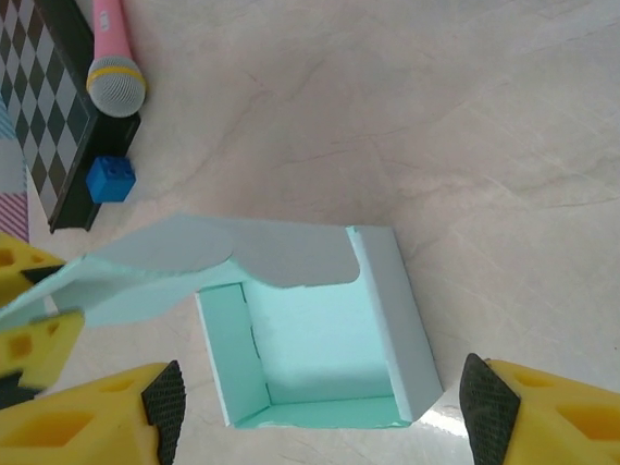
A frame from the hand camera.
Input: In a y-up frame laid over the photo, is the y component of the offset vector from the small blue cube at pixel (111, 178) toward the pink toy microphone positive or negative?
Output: positive
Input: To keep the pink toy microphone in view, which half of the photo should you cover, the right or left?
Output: right
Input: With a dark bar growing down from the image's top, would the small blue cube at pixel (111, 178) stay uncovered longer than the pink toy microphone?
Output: yes
